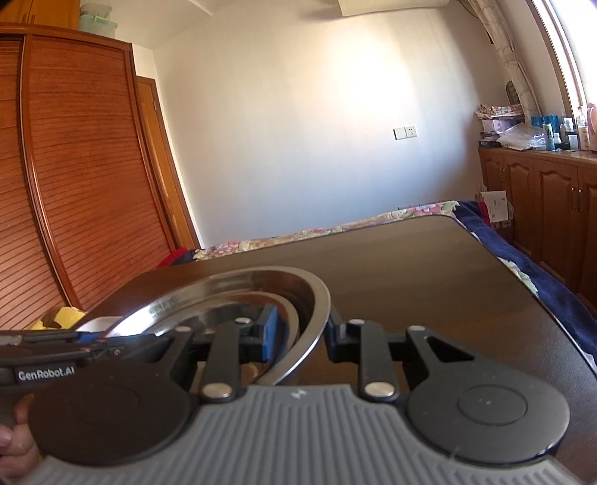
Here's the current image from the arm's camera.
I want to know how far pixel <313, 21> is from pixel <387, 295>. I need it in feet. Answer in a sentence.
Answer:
Measured point to point, pixel <313, 21> and pixel <387, 295> are 7.4ft apart.
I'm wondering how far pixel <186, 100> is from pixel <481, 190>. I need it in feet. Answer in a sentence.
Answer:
A straight line from pixel <481, 190> to pixel <186, 100> would be 8.4ft long.
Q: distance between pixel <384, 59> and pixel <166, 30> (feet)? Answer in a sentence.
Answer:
The Euclidean distance from pixel <384, 59> to pixel <166, 30> measures 6.3ft.
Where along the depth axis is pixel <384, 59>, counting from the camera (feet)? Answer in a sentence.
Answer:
The camera is separated from pixel <384, 59> by 5.4ft.
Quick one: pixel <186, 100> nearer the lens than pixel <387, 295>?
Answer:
No
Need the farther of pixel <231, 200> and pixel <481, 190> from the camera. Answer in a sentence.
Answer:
Ranking pixel <231, 200> and pixel <481, 190> by depth, the farther comes out as pixel <231, 200>.
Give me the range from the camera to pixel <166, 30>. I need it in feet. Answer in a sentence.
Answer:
The range from the camera to pixel <166, 30> is 5.5ft.
